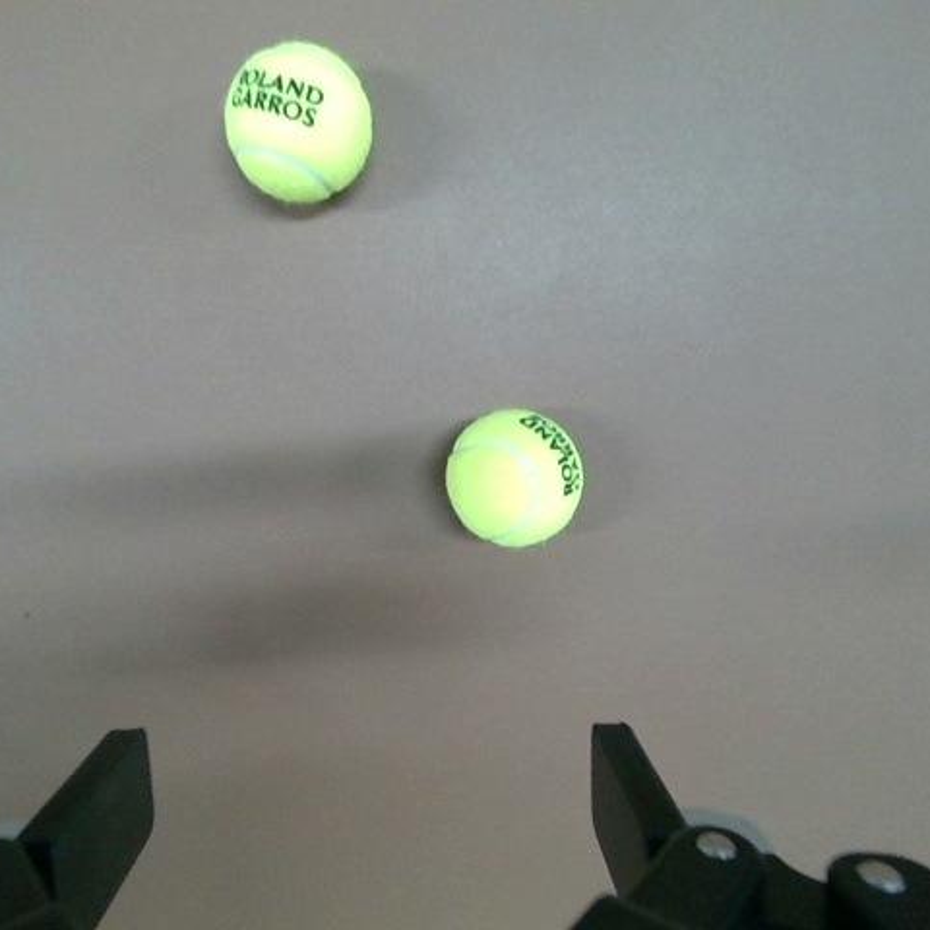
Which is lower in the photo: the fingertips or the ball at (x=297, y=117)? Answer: In the photo, the fingertips appear lower than the ball at (x=297, y=117).
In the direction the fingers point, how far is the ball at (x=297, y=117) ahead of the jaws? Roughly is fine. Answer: Estimated 18 centimetres.
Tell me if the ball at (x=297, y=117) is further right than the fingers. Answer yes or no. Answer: no
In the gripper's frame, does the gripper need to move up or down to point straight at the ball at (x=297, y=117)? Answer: Move up.
